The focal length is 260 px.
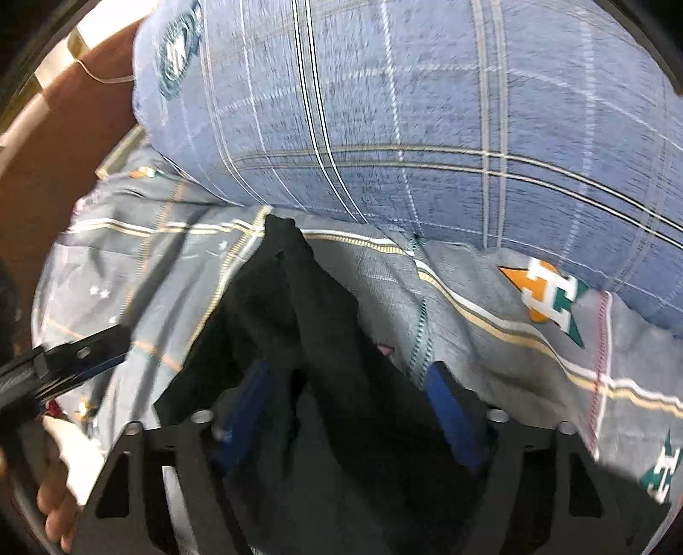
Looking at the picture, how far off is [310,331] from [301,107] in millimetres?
205

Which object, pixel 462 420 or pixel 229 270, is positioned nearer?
pixel 462 420

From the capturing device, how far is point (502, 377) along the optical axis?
159 millimetres

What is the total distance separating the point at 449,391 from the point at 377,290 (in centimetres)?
14.9

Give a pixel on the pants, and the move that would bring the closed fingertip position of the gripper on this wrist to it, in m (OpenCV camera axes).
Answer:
[307, 323], offset (-0.026, -0.018, 0.032)

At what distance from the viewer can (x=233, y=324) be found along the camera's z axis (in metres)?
0.213

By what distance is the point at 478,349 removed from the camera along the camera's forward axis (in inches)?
6.91

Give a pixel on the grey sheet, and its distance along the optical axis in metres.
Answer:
(490,308), 0.192 metres

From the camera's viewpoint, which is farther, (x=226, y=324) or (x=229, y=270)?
(x=229, y=270)

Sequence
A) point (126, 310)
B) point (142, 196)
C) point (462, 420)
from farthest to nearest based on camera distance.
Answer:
point (142, 196) > point (126, 310) > point (462, 420)

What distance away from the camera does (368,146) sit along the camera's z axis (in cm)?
20.4

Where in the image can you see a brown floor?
(63, 140)

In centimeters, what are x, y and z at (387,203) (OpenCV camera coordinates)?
(3.9, -9.0, 24.8)

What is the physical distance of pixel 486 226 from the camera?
209 millimetres

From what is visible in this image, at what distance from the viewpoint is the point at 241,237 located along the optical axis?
315mm

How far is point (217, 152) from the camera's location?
0.287 meters

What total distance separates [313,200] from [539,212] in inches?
9.31

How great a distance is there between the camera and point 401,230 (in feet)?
0.879

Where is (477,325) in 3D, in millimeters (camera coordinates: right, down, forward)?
(102, 25, 187)

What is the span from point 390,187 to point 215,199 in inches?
12.02
